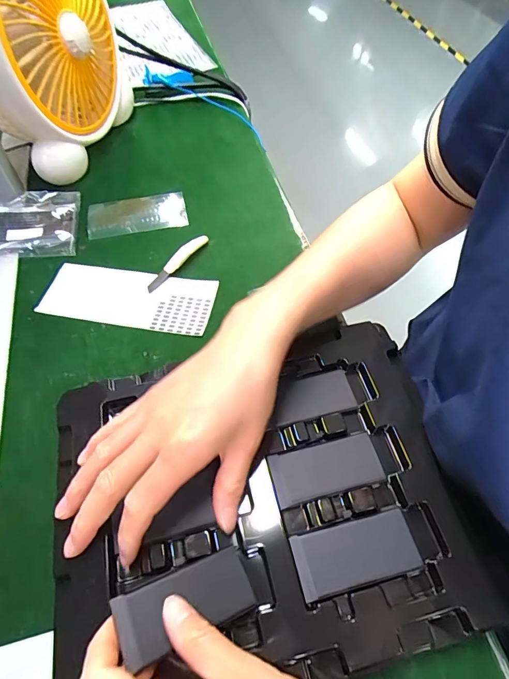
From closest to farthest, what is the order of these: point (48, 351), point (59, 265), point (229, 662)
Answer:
point (229, 662) < point (48, 351) < point (59, 265)

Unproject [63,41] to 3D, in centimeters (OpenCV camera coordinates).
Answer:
(-19.8, -31.0, 42.2)

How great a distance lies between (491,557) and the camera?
23.9cm

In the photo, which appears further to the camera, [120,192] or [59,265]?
[120,192]

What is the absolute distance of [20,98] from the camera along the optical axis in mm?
400

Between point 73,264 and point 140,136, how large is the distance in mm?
225

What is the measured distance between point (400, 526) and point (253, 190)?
1.278 feet

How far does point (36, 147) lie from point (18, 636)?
441 millimetres

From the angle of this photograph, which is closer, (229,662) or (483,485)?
(229,662)

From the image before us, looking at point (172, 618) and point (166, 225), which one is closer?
point (172, 618)

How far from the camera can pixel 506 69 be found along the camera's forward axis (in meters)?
0.24

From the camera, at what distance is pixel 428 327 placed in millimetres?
356

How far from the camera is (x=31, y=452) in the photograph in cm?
30.5

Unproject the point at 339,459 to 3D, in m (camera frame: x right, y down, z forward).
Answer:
(0.060, 0.085, 0.289)

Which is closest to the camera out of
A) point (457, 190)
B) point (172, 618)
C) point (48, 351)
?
point (172, 618)

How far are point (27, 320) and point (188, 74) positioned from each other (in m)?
0.44

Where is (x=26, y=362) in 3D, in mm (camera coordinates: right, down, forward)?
(-196, 20, 349)

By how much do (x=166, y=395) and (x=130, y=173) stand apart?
0.34m

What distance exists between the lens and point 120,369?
34.8 centimetres

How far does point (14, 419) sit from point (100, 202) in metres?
0.27

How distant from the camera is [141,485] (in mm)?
238

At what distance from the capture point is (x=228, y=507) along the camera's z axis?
0.26 meters

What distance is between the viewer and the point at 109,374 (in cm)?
34.5
